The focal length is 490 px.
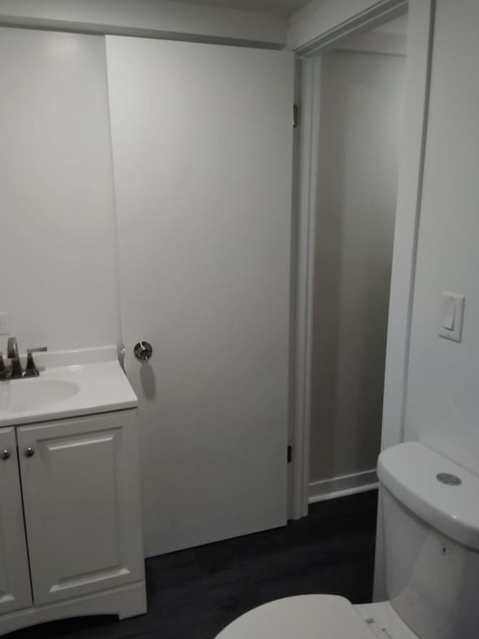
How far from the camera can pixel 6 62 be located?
1.71 m

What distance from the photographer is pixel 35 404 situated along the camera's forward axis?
6.01 feet

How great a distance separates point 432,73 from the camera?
4.23 feet

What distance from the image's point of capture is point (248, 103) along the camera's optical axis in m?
1.90

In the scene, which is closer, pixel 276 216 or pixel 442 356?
pixel 442 356

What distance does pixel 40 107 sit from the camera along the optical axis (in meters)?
1.78

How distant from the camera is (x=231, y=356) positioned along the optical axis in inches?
81.6

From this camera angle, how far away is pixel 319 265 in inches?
90.9

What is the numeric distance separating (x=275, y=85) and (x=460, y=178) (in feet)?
3.21

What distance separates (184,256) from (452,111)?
1054mm

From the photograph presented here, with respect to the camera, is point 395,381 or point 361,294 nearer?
point 395,381

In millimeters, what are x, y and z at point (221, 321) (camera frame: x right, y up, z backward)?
(-73, -8, -2025)

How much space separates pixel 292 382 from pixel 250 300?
47 cm

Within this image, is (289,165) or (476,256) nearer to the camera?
(476,256)

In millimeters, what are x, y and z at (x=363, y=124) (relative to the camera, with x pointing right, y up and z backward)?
(560, 884, -2227)

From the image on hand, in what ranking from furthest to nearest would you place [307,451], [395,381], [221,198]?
[307,451], [221,198], [395,381]

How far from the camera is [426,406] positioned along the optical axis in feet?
4.61

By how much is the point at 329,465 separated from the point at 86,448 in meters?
1.39

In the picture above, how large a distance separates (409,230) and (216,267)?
82 cm

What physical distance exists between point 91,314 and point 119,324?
0.39 ft

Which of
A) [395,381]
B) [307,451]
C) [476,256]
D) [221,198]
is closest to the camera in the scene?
[476,256]

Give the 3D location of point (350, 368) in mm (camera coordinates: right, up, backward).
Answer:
(554, -245, -2478)

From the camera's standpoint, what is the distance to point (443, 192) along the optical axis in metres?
1.29
